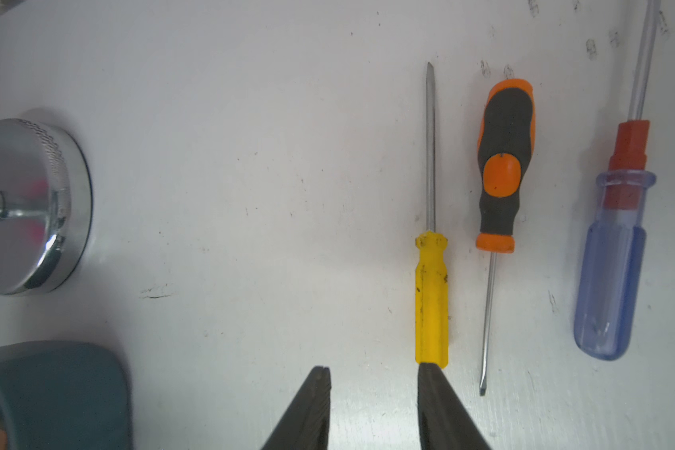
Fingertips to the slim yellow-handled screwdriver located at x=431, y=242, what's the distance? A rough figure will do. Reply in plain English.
From the end effector fingertips to the slim yellow-handled screwdriver located at x=431, y=242 it is 8 cm.

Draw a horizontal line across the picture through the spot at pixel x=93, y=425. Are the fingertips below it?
No.

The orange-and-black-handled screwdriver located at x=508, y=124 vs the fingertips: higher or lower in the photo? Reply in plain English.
In the photo, the orange-and-black-handled screwdriver located at x=508, y=124 appears higher than the fingertips.

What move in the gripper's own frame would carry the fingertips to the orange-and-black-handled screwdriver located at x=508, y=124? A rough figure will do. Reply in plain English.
The hand-frame displacement from the fingertips to the orange-and-black-handled screwdriver located at x=508, y=124 is 7 cm to the right, 7 cm up and 7 cm forward.

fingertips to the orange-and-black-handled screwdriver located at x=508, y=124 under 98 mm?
No.

